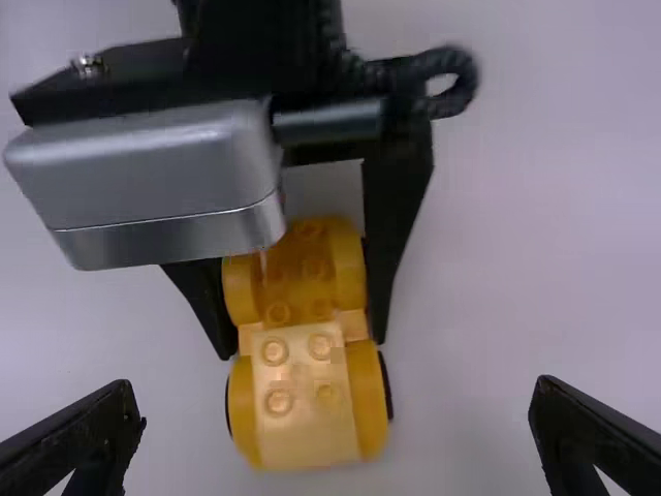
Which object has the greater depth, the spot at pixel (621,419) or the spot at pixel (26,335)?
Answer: the spot at pixel (26,335)
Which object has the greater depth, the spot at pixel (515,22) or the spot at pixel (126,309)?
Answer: the spot at pixel (515,22)
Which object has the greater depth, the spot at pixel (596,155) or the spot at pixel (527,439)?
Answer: the spot at pixel (596,155)
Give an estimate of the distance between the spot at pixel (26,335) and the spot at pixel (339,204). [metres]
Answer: 0.157 metres
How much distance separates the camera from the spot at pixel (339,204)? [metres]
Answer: 0.197 metres
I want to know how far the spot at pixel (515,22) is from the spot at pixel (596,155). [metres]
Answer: 0.094 metres
